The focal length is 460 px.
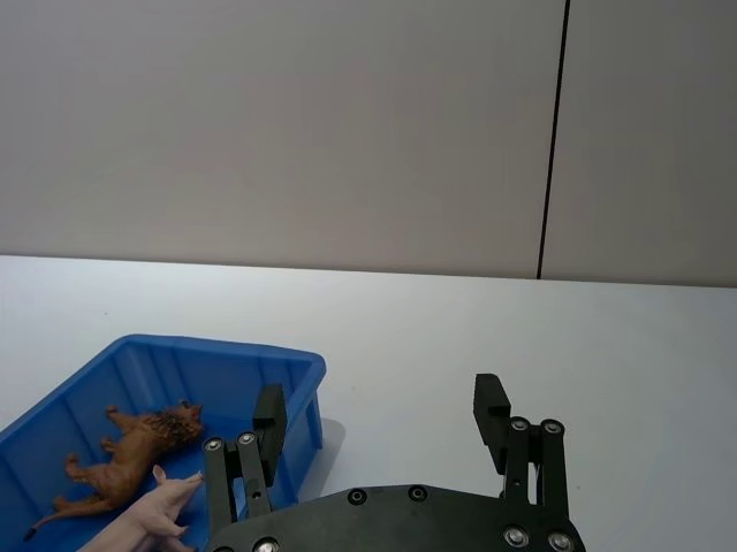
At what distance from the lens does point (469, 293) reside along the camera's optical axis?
0.521m

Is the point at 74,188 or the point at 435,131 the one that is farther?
the point at 74,188

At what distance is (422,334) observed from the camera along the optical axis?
0.460 metres

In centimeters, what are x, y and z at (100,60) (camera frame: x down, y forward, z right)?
(-26.2, 54.3, -32.1)

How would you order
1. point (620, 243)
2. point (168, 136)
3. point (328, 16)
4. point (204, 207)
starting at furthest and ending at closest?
point (204, 207) > point (168, 136) > point (620, 243) > point (328, 16)

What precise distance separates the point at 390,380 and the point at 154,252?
442 mm

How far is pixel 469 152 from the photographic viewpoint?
1.629 feet

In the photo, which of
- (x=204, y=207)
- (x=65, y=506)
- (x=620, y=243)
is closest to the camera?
(x=65, y=506)

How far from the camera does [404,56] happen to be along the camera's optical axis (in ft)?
1.533

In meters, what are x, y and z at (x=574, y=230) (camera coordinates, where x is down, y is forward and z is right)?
(-0.052, 0.510, 0.234)

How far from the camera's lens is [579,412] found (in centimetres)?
35.4

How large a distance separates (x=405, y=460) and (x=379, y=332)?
161mm

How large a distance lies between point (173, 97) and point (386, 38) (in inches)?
10.58

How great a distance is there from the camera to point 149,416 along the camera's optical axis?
33.5 cm

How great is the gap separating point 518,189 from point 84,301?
545 mm

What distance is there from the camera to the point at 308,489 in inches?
12.18

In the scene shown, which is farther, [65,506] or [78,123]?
[78,123]

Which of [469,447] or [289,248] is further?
[289,248]

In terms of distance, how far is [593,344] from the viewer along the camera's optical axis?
42.5 cm

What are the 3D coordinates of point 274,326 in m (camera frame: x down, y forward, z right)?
(0.054, 0.492, -0.100)

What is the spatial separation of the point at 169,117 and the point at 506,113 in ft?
1.314

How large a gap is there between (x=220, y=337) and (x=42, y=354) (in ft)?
0.620

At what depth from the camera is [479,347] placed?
1.425 feet
